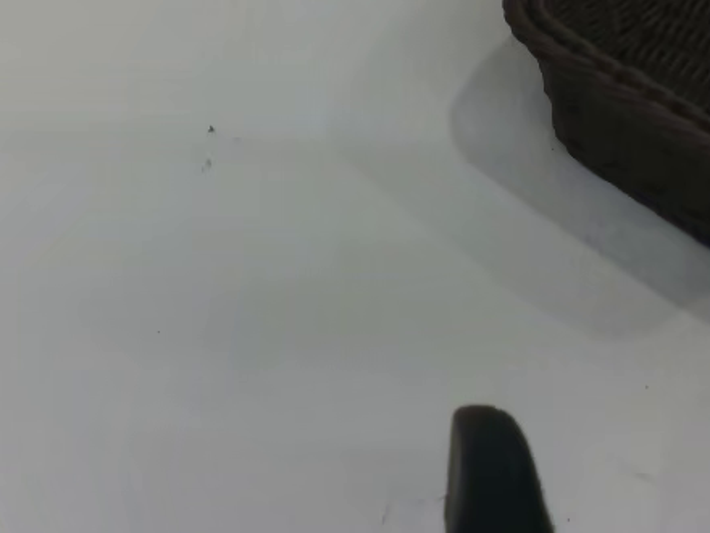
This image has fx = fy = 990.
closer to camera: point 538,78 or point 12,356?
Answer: Point 12,356 is nearer the lens.
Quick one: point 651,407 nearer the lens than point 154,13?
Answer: yes
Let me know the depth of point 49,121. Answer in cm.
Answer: Looks like 50 centimetres.
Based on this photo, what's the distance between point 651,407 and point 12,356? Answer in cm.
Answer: 29 centimetres
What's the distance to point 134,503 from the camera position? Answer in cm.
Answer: It's 42 centimetres away.
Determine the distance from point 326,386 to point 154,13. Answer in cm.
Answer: Straight line: 23 centimetres.
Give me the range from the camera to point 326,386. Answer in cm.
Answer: The depth is 44 centimetres.
